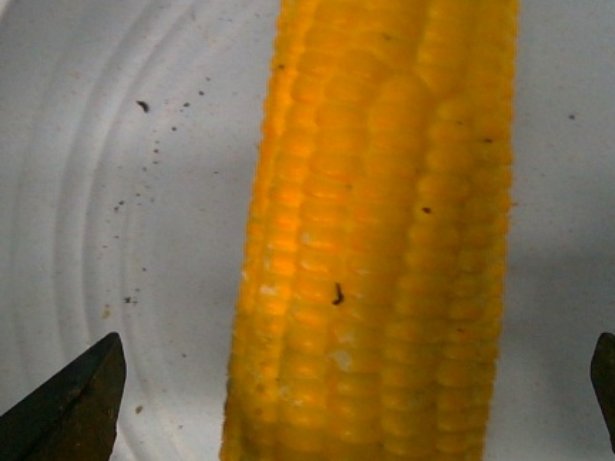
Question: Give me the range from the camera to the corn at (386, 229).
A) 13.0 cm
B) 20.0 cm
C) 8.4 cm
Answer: C) 8.4 cm

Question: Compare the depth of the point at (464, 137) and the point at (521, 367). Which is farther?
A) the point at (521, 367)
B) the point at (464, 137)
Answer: A) the point at (521, 367)

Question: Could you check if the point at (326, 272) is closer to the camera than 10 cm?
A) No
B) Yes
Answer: B) Yes

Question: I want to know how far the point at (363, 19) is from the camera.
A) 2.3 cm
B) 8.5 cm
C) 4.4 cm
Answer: B) 8.5 cm

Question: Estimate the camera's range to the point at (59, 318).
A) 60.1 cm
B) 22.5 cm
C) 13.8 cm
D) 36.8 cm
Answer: C) 13.8 cm

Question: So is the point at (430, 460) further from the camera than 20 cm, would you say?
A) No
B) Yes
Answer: A) No

